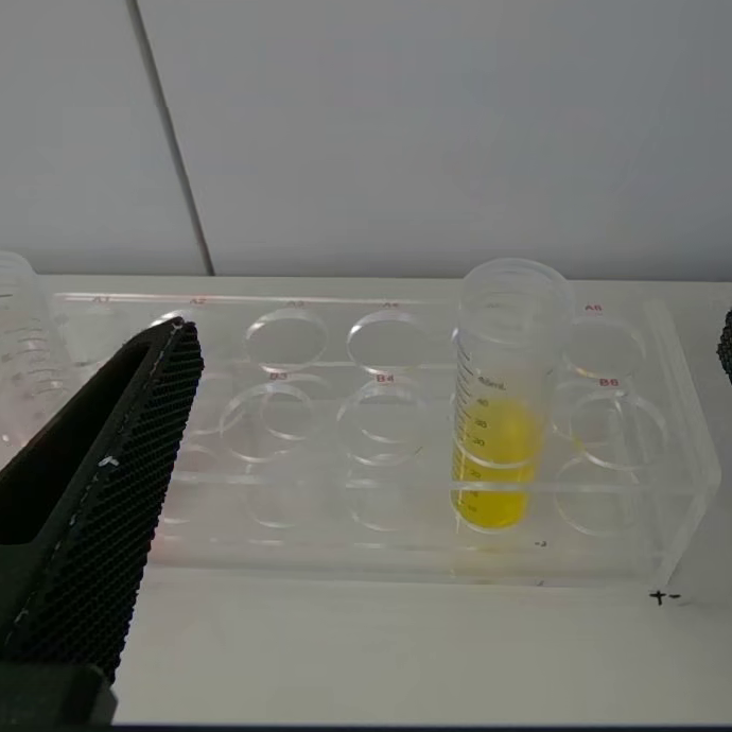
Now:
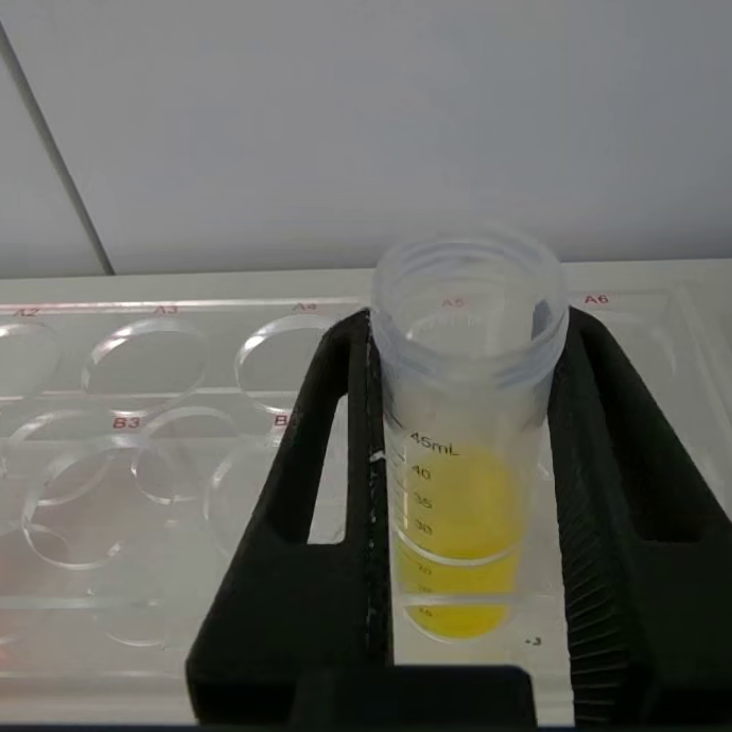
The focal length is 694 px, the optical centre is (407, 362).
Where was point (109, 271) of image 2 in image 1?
[211, 272]
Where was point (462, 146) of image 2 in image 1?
[498, 187]
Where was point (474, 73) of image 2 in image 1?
[511, 134]
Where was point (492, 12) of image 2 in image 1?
[527, 92]
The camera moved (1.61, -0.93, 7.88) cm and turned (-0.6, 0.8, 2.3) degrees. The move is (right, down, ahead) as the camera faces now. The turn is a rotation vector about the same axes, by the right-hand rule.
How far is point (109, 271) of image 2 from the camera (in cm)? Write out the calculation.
Match in image 1: (211, 272)
Lens distortion: small
With the camera's turn undone = (211, 272) rotated by (0.6, -0.8, -2.3) degrees = (197, 272)
Disparity in x = 197 - 109 = 88 px
Pixels from centre = 197 - 407 = -210 px
Depth = (focal length * move right - pixels from centre * move ahead) / disparity = (694 * 1.61 - (-210) * 7.88) / 88 = (1117.34 - (-1654.8)) / 88 = 2772.14 / 88 = 31.5 cm
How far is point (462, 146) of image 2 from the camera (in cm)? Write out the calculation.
Match in image 1: (498, 187)
Lens distortion: small
With the camera's turn undone = (498, 187) rotated by (0.6, -0.8, -2.3) degrees = (481, 176)
Disparity in y = 176 - 146 = 30 px
Pixels from centre = 176 - 362 = -186 px
Depth = (focal length * move down - pixels from centre * move ahead) / disparity = (694 * (-0.93) - (-186) * 7.88) / 30 = (-645.42 - (-1465.68)) / 30 = 820.26 / 30 = 27.3 cm
